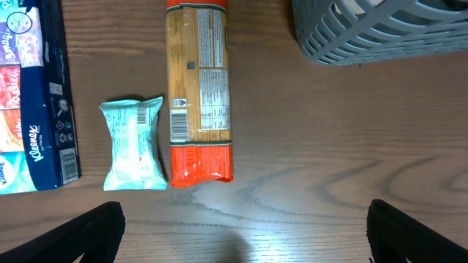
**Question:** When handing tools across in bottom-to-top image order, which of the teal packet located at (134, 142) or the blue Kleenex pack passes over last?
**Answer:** the blue Kleenex pack

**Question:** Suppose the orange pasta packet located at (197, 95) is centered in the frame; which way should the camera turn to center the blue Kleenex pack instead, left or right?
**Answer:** left

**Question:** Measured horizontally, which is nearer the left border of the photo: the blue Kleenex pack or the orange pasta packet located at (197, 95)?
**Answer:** the blue Kleenex pack

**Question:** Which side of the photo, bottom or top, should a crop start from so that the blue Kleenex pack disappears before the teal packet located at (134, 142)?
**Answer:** top

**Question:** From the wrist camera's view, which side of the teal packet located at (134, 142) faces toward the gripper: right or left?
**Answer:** right

